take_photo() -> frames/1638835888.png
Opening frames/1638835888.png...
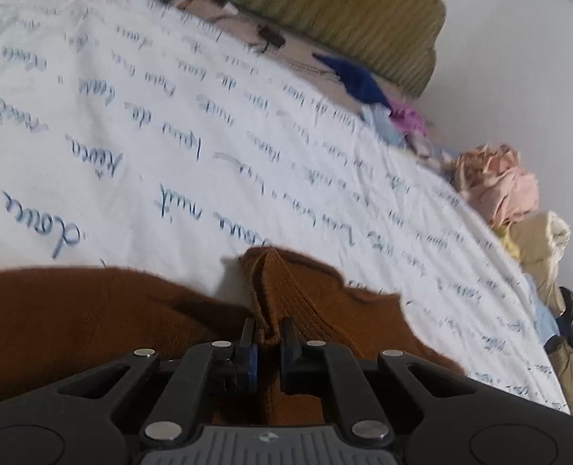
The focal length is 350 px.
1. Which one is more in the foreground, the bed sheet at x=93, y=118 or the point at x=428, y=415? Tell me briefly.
The point at x=428, y=415, by the look of it.
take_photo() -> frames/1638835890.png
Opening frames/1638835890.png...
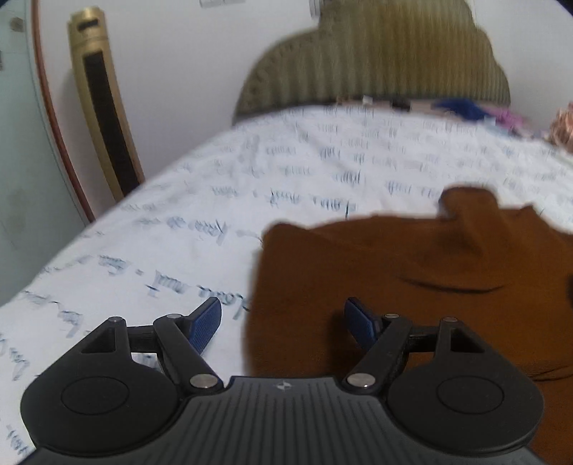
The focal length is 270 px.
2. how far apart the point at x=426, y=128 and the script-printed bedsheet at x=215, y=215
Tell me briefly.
Roughly 427mm.
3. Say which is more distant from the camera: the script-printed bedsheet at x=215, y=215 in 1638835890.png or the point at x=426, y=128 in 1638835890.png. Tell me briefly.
The point at x=426, y=128 in 1638835890.png is farther.
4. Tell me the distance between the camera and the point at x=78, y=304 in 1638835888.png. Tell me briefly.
The depth is 132mm.
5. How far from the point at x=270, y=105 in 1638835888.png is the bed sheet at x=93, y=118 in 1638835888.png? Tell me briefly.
I'd say 210mm.
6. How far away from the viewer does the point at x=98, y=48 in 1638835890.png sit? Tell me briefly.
Maybe 471mm.
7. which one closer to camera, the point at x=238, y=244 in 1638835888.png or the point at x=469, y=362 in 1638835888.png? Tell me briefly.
Should be the point at x=238, y=244 in 1638835888.png.
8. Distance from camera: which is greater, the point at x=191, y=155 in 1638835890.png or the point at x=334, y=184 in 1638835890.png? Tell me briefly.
That's the point at x=191, y=155 in 1638835890.png.
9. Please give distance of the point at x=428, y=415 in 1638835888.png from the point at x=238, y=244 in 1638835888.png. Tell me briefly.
That's roughly 180mm.
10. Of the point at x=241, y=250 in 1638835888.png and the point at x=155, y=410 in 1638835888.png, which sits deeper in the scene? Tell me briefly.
My answer is the point at x=241, y=250 in 1638835888.png.
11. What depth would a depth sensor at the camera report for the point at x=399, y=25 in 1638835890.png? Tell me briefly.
Estimated at 840mm.
